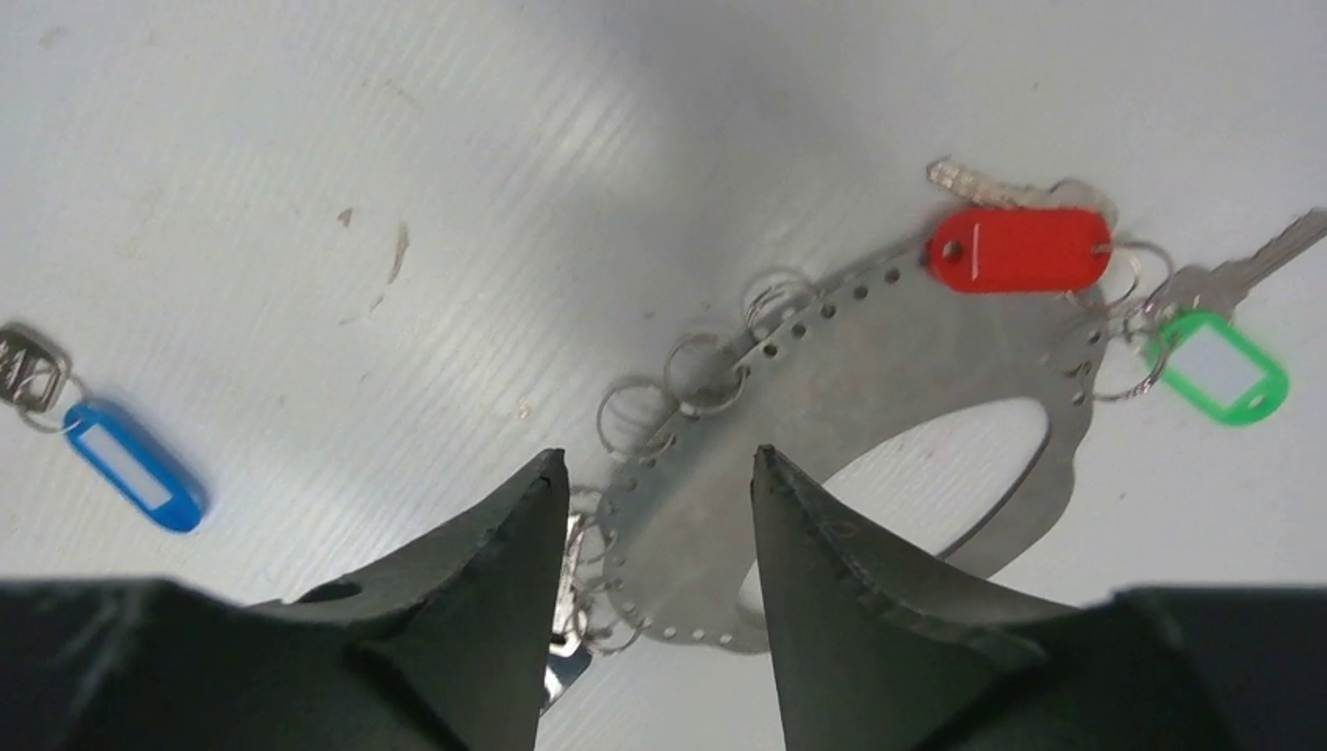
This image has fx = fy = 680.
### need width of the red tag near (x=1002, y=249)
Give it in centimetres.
Something like 2.2 centimetres.

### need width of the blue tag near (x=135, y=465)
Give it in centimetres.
Something like 1.9 centimetres.

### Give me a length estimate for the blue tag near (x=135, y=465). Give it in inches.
Somewhere around 1.9 inches.

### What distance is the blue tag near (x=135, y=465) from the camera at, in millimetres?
Roughly 206 millimetres.

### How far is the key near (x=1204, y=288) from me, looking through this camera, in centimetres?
I'd estimate 19.1 centimetres.

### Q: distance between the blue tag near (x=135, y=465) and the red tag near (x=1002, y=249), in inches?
Somewhere around 10.3 inches.

